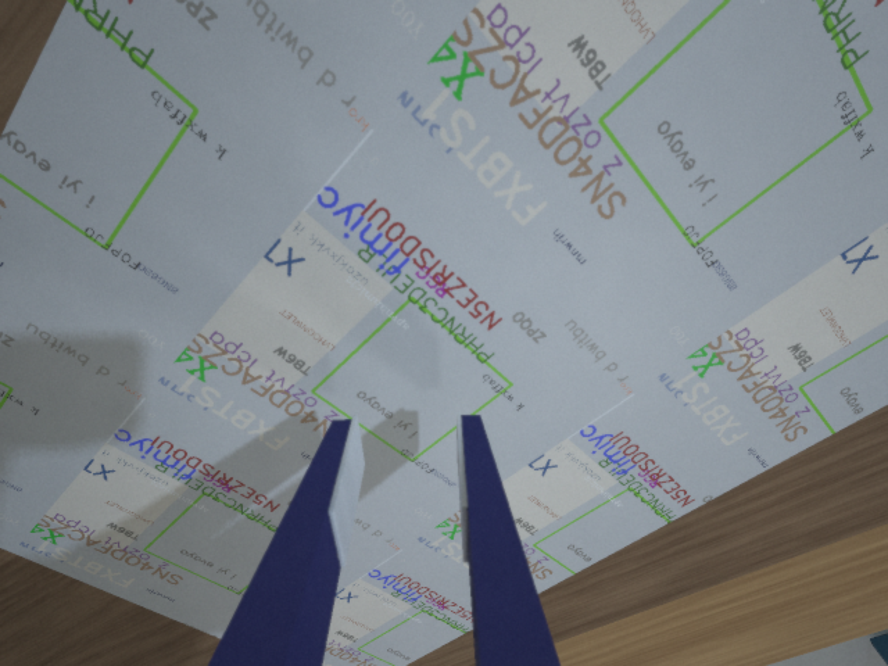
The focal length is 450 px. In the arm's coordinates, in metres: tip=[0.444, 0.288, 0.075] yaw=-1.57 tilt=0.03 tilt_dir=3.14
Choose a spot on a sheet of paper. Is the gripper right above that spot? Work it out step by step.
Sheet of paper: at (426, 278)
Spot straight below the gripper: (412, 393)
Offset right in the image: about 0.006 m
Offset up in the image: about 0.036 m
Image right, in the arm's axes = (cos(yaw), sin(yaw)) = (cos(-1.57), sin(-1.57)) = (0.001, -1.000)
Image up, in the arm's axes = (-sin(yaw), cos(yaw)) = (1.000, 0.001)
Move = offset right * image right + offset up * image up = 0.006 * (0.001, -1.000) + 0.036 * (1.000, 0.001) = (0.036, -0.006) m
Goal = tip + move = (0.444, 0.288) + (0.036, -0.006) = (0.480, 0.282) m
Distance to move = sqrt(0.036^2 + (-0.006)^2) = 0.036 m
Lined up (within 0.02 m)? 0.036 >= 0.02, so no
